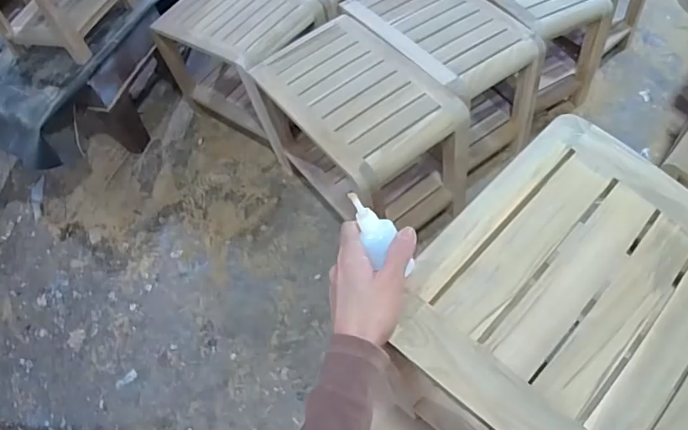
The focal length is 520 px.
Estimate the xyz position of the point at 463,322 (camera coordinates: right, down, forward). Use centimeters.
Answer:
(9.6, 8.6, 40.2)

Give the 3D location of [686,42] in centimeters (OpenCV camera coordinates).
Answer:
(130.9, -75.0, 165.6)

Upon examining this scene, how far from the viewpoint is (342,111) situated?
114.1 cm

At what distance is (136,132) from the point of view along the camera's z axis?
185.0 cm

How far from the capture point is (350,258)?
41.6 cm

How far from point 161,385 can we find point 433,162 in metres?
1.01

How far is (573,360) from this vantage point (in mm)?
369

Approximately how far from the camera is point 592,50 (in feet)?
4.63

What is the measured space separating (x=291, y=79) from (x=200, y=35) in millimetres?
394

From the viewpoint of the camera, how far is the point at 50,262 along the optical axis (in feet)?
5.51

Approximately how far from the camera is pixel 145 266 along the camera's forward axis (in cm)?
158.5

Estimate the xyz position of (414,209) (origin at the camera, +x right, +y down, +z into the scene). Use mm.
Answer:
(191, -15, 1393)

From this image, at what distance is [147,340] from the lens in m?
1.46

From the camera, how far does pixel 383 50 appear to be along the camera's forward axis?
48.04 inches

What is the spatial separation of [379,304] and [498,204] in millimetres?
149
